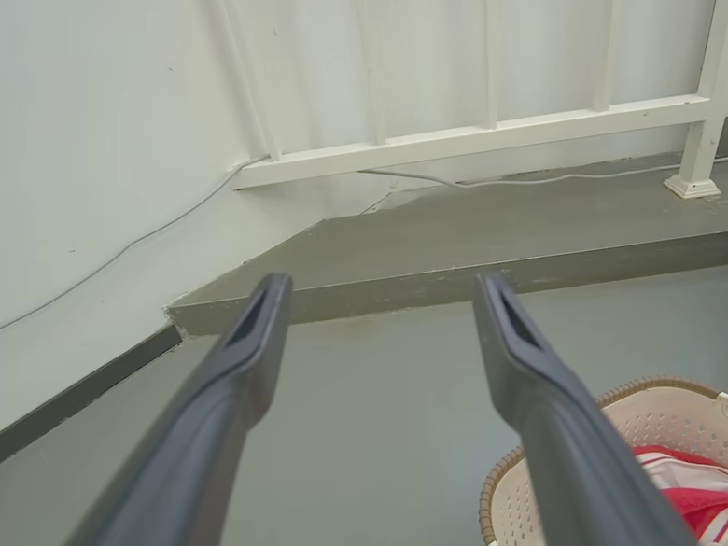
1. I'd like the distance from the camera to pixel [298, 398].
71.1 cm
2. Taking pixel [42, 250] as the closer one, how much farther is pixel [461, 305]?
16.6 cm
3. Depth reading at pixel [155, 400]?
75.3 cm
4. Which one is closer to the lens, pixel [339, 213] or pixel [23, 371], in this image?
pixel [23, 371]
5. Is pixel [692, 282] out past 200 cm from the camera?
no
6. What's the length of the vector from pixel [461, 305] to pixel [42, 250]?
66.4 cm
